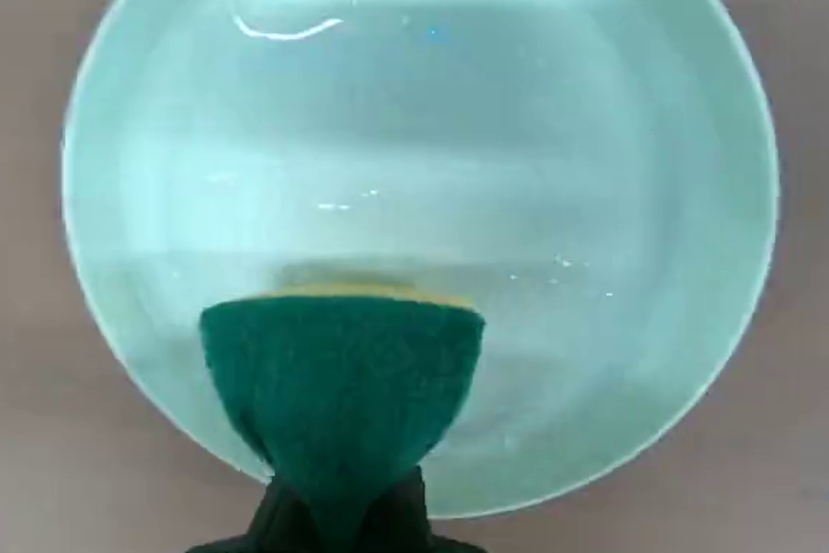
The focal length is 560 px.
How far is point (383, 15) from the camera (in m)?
0.136
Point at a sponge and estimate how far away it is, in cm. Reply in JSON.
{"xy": [339, 386], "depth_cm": 12.6}
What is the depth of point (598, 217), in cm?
15.5
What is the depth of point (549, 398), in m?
0.185
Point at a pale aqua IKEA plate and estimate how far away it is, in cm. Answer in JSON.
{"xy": [496, 153], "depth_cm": 15.0}
